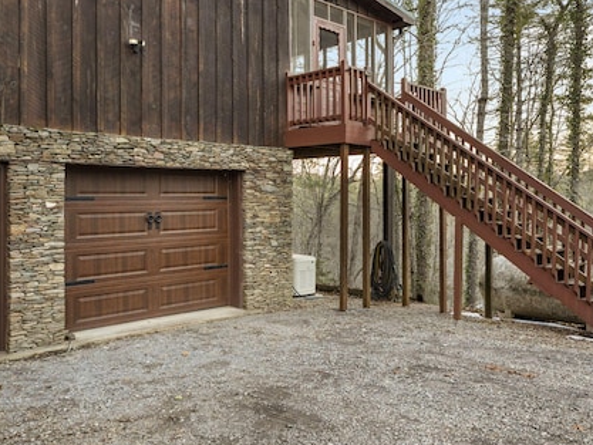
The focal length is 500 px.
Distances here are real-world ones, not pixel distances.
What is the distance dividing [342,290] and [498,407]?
4.05 metres

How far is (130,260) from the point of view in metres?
6.66

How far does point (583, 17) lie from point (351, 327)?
411 inches

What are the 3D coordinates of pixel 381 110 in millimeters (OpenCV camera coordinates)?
(1314, -1743, 7688)

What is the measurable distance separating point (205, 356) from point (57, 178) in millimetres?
2606

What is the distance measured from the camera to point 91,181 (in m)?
6.23

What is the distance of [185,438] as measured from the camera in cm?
335

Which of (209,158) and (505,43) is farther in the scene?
(505,43)

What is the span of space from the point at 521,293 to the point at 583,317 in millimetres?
1641

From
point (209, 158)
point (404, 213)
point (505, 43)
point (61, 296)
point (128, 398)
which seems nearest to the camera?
point (128, 398)

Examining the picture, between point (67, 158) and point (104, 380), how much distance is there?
261cm

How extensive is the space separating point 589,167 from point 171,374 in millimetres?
13980

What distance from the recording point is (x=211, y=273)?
299 inches

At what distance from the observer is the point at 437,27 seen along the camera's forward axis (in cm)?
1397

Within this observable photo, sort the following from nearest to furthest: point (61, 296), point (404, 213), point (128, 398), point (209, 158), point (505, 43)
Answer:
1. point (128, 398)
2. point (61, 296)
3. point (209, 158)
4. point (404, 213)
5. point (505, 43)

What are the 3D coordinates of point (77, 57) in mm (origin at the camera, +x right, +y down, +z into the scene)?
(-2585, -1948, 5781)

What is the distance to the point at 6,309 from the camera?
532cm

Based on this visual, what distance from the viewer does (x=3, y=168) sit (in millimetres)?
5303

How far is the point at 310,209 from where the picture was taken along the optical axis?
59.3 ft

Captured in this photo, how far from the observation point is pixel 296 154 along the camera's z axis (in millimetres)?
9101

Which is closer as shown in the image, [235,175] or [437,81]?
[235,175]

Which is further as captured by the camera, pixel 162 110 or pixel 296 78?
pixel 296 78

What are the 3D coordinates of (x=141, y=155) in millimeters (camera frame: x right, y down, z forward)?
(-1995, -864, 6369)
